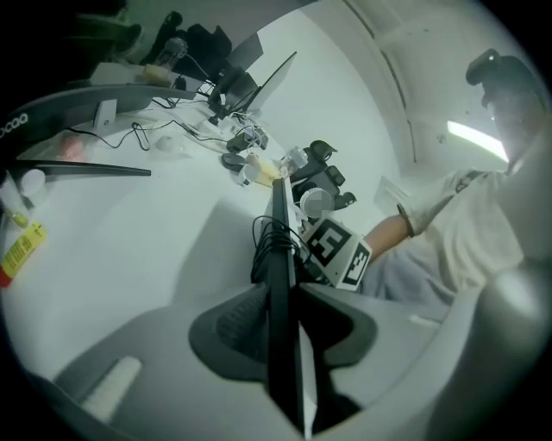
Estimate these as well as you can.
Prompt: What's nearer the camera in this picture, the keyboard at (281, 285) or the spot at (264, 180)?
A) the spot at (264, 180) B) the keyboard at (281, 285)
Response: B)

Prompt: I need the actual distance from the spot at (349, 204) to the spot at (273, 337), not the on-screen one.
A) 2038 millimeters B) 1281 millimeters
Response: A)

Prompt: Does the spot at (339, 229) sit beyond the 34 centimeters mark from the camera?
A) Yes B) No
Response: B)

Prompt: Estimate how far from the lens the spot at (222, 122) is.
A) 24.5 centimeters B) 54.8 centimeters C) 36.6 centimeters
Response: C)

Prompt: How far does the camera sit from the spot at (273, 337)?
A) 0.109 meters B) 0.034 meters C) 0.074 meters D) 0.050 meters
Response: C)

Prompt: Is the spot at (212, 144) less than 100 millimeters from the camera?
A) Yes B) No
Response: B)

